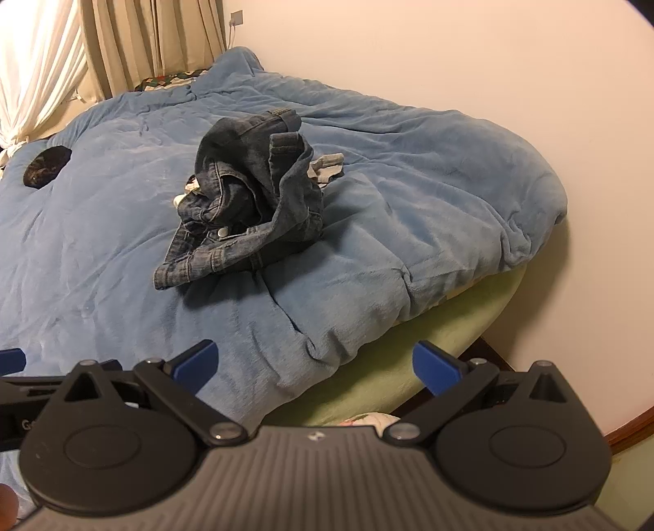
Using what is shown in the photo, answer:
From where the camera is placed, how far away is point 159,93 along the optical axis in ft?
4.203

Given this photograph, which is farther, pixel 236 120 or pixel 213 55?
pixel 213 55

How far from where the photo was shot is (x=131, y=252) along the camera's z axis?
44.5cm

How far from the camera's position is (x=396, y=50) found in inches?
28.29

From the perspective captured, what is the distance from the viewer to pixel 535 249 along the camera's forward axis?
460 millimetres

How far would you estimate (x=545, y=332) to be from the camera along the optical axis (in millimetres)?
683

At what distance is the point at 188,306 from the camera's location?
0.372 m

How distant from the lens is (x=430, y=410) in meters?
0.064

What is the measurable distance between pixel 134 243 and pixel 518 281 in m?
0.805

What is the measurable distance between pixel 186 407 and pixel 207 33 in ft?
7.151

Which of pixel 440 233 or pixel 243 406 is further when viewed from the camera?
pixel 440 233

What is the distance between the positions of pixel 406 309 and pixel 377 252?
89 millimetres

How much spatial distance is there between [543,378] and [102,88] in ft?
7.238

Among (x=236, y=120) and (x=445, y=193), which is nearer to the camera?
(x=236, y=120)

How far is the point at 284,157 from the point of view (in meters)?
0.382

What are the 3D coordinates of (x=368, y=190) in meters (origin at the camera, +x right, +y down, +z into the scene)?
(0.098, -0.154, 0.534)

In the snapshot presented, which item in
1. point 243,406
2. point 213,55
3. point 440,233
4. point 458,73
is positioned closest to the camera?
point 243,406

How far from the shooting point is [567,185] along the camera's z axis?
1.585 feet

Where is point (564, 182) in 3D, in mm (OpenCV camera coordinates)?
(561, -207, 487)

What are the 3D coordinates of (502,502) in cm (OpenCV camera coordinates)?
(3.1, 3.8, 3.2)

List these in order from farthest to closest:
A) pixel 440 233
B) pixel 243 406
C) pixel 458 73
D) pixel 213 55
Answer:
pixel 213 55 > pixel 458 73 > pixel 440 233 > pixel 243 406

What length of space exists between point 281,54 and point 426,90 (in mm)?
871

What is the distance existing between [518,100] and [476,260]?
1.434 ft
